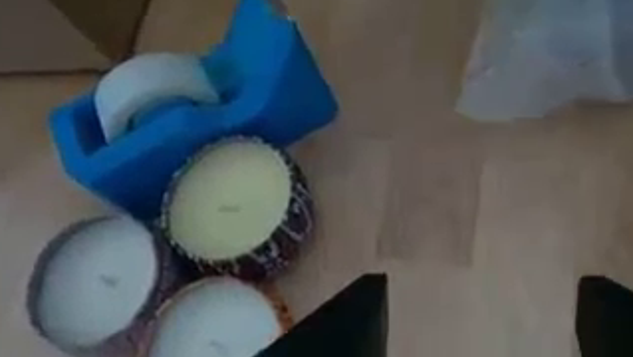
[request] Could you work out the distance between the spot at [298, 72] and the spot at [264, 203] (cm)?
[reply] 6.0
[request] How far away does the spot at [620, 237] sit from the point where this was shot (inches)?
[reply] 10.0
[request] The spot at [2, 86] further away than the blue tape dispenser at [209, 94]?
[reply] yes
